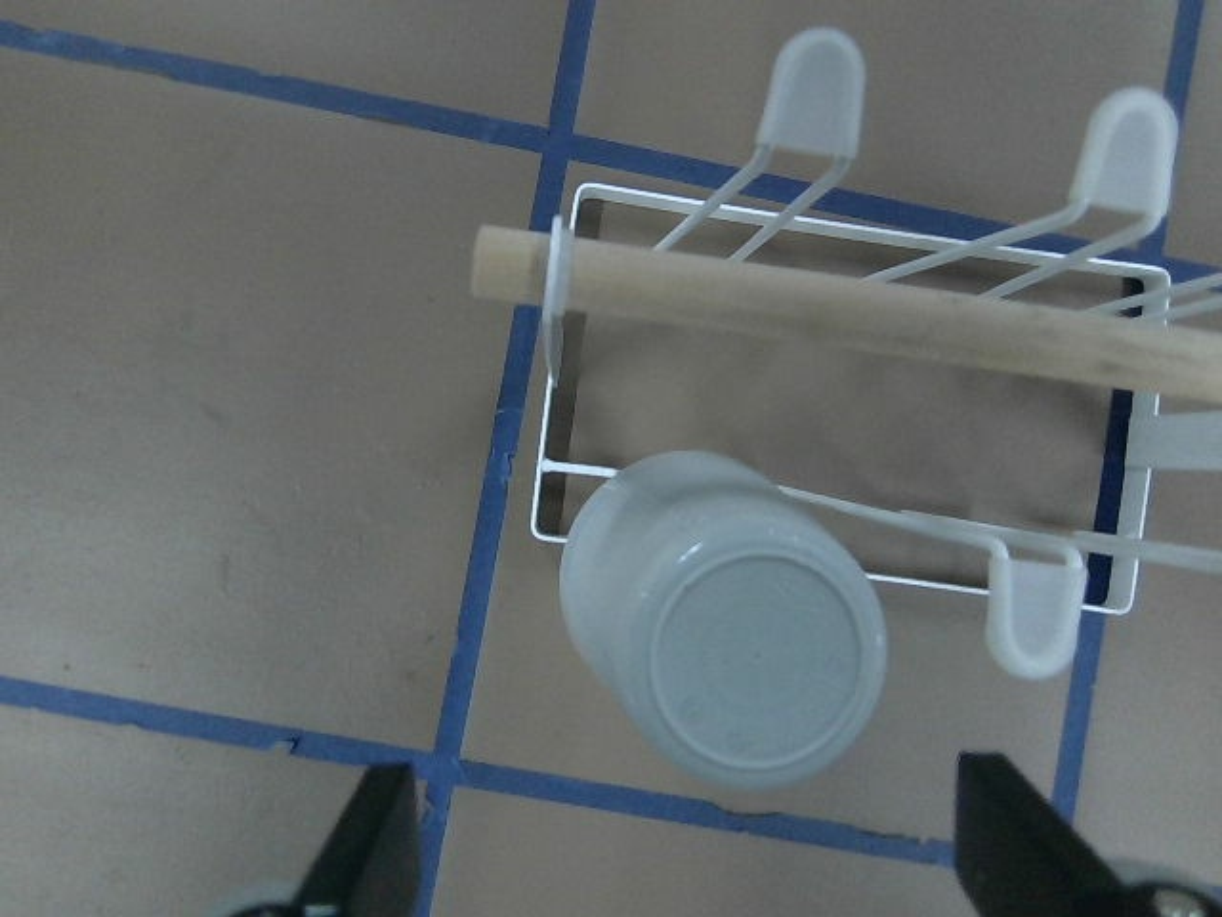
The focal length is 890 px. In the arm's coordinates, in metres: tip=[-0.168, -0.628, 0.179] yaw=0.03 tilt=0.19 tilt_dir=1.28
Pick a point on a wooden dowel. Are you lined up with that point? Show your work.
Wooden dowel: pixel (625, 281)
Spot straight below the gripper: (668, 752)
Error right in the image ~ -0.008 m
Error up in the image ~ 0.089 m
Image right, in the arm's axes = (cos(yaw), sin(yaw)) = (cos(0.03), sin(0.03)) = (1.000, 0.030)
Image up, in the arm's axes = (-sin(yaw), cos(yaw)) = (-0.030, 1.000)
Move = error right * image right + error up * image up = -0.008 * (1.000, 0.030) + 0.089 * (-0.030, 1.000) = (-0.011, 0.089) m
New position = tip + move = (-0.168, -0.628) + (-0.011, 0.089) = (-0.179, -0.539) m
Distance to move = sqrt((-0.011)**2 + 0.089**2) = 0.090 m
Lined up (within 0.02 m)? 0.090 >= 0.02, so no
